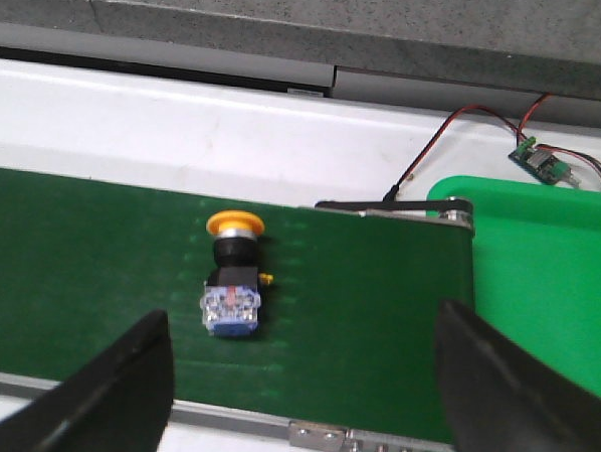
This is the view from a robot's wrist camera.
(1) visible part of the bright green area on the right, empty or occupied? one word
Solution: Empty
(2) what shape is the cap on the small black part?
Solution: The cap is round.
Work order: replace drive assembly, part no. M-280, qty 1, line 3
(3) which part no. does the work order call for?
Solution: Part no. M-280
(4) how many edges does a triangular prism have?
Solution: A triangular prism has nine edges.
(5) How far from the camera would you say the green tray near (543, 281) is? Answer in cm.
Solution: 40.8 centimeters
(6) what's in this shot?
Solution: A small black part with a yellow-orange cap sits on a dark green surface, with a bright green area and a little wired circuit board off to the right.
(7) Distance of the button near (232, 275) from the lens? Answer in cm.
Solution: 30.6 centimeters
